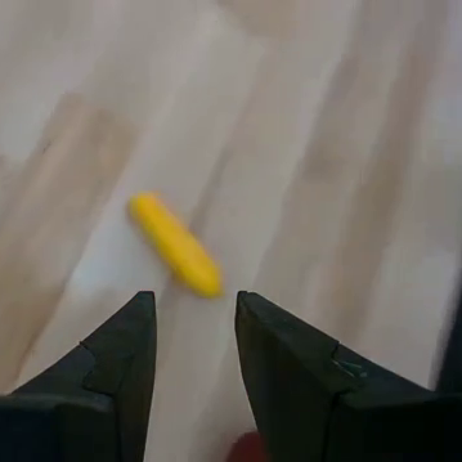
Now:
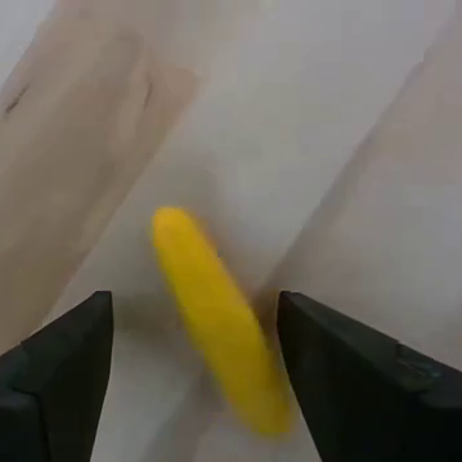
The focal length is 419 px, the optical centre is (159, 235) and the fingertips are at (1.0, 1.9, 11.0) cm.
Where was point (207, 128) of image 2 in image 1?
[149, 155]
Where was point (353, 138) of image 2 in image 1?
[216, 153]
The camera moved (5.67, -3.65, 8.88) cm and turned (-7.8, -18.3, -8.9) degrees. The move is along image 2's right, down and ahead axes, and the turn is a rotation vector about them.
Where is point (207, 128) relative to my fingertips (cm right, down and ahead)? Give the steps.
Same point in image 1: (149, 155)
Lens distortion: small
Corrected for the turn = (149, 155) rotated by (7.8, 18.3, 8.9) degrees = (307, 98)
Disparity in x = 307 - 207 = 100 px
Pixels from centre = 307 - 159 = 148 px
Depth = (focal length * move right - pixels from centre * move ahead) / disparity = (419 * 5.67 - 148 * 8.88) / 100 = (2375.73 - 1314.24) / 100 = 1061.49 / 100 = 10.6 cm
Right of the camera = (x - centre x) * depth / focal length = (207 - 159) * 10.6 / 419 = 1.2 cm
Down from the camera = (y - centre y) * depth / focal length = (128 - 235) * 10.6 / 419 = -2.7 cm
Offset = (right, down, depth) - fingertips = (1.2, -2.7, 10.6) - (1.0, 1.9, 11.0) = (0.2, -4.6, -0.4) cm
Between the fingers? no
